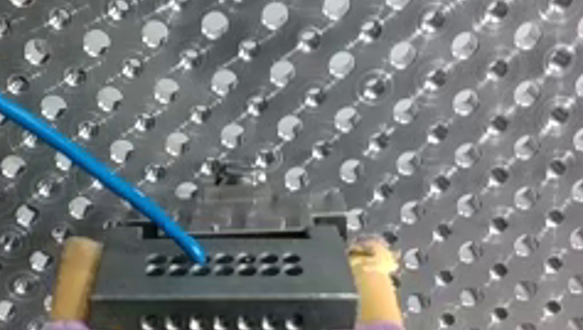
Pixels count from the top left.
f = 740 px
The actual distance between the spot at (x=284, y=62) and the spot at (x=515, y=313) is close to 13.8 centimetres.
Straight-line distance, the spot at (x=173, y=99) to the spot at (x=202, y=151): 2.2 centimetres.
A straight line from the spot at (x=473, y=116) to the spot at (x=242, y=139) would be 8.0 centimetres long.
The spot at (x=173, y=99) sits 24.9 centimetres from the camera.
